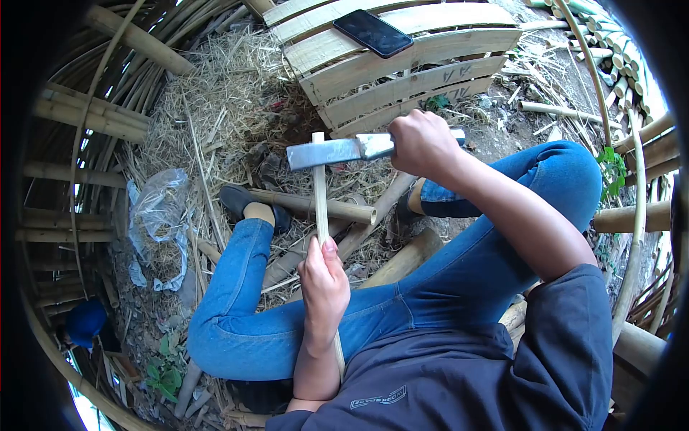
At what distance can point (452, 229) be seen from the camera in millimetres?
599

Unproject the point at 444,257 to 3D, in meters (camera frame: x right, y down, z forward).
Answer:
(0.171, 0.063, 0.375)

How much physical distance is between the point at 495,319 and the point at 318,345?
0.32 meters

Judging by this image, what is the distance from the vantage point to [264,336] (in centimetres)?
33.4

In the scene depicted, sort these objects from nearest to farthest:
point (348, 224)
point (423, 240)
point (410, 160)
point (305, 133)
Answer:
point (410, 160) → point (423, 240) → point (348, 224) → point (305, 133)

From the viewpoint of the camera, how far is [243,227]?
542 millimetres

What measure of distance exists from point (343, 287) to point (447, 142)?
23.4 cm

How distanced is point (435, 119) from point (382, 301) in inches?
13.02

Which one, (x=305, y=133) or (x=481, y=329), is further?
(x=305, y=133)

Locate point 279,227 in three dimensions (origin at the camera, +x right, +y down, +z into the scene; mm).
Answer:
(-209, 16, 632)

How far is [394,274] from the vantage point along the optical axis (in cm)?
55.3

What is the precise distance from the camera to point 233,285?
0.42 meters

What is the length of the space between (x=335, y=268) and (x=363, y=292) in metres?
0.18

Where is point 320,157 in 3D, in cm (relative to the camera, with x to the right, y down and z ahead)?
(-3.6, -8.1, 26.3)

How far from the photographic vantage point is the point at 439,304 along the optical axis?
34.1cm

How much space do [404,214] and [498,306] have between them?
36.6 centimetres

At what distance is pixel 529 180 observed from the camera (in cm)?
23.9

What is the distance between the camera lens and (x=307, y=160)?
25.9cm

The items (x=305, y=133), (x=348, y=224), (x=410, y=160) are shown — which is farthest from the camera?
(x=305, y=133)

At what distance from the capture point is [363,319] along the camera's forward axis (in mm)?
390

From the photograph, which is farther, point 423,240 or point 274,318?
point 423,240

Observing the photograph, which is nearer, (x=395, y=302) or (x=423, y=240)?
(x=395, y=302)

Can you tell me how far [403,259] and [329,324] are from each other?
12.88 inches
